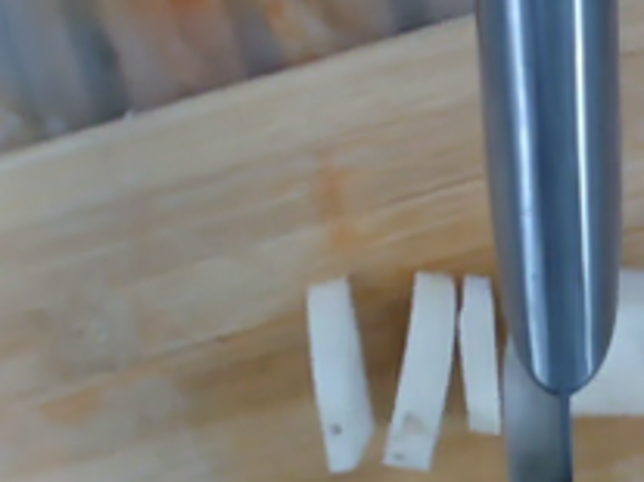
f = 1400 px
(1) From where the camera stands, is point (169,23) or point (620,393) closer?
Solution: point (620,393)
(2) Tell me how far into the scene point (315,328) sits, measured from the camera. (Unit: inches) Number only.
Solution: 13.3
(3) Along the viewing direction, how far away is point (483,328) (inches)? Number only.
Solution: 12.9
